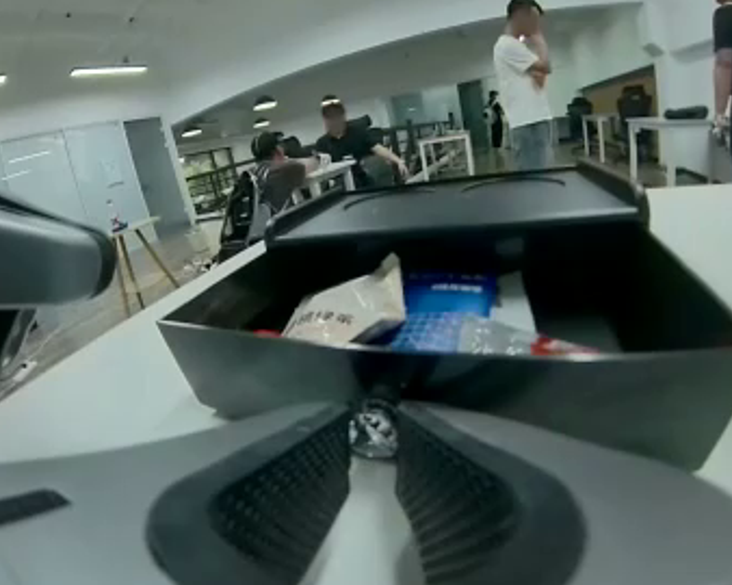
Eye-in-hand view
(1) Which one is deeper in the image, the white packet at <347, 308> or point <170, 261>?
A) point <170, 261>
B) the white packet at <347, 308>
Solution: A)
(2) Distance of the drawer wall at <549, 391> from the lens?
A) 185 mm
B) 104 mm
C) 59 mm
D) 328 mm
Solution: B)
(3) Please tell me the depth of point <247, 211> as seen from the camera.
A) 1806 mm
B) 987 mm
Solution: A)
